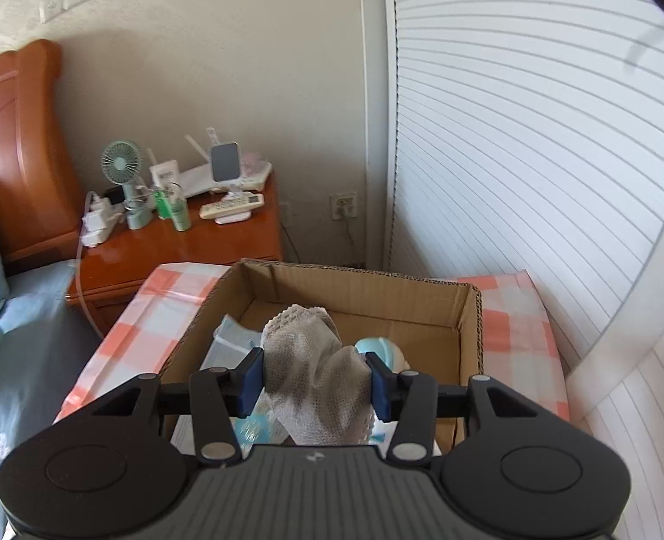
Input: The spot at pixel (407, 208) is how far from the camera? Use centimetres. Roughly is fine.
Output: 85 centimetres from the camera.
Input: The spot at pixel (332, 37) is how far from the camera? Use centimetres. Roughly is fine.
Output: 67 centimetres from the camera.
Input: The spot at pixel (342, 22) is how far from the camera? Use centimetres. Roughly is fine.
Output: 65 centimetres from the camera.
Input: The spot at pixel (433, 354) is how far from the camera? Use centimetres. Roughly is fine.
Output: 31 centimetres from the camera.
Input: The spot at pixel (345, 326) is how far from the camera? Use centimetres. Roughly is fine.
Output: 34 centimetres from the camera.
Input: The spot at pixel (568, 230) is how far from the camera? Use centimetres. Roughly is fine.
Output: 31 centimetres from the camera.
